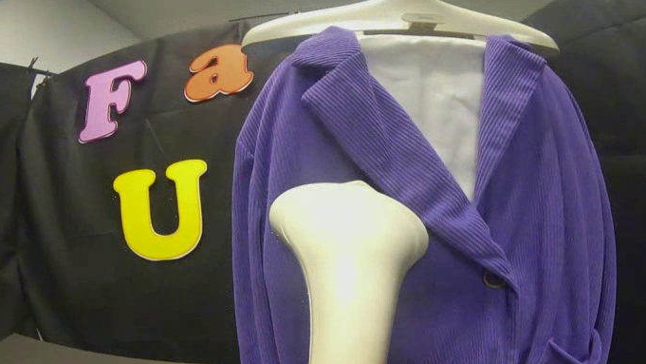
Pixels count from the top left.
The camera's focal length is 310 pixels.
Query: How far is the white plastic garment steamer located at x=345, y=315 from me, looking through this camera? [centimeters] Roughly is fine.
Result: Around 11 cm.
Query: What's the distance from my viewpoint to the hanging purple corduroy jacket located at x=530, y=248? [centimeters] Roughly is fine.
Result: Roughly 22 cm from the viewpoint.
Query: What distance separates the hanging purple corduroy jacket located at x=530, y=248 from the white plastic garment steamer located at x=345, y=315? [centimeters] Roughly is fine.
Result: 20 cm or so.
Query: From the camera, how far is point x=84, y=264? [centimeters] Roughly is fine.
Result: 74 cm.
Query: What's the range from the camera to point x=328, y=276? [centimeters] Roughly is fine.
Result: The camera is 12 cm from point x=328, y=276.
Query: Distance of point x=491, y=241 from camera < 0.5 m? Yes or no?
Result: Yes
